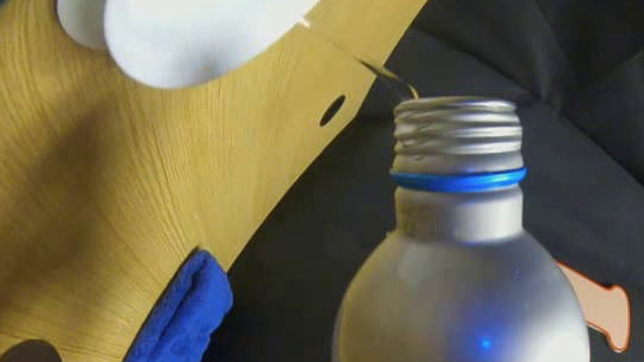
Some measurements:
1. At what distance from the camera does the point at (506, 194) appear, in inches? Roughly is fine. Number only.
3
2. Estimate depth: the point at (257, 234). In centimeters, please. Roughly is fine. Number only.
52
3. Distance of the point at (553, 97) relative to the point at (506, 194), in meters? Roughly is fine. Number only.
0.87
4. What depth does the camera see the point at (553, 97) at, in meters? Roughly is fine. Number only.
0.76
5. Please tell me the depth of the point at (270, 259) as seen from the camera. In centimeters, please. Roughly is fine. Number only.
50
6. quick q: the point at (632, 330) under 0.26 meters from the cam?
no
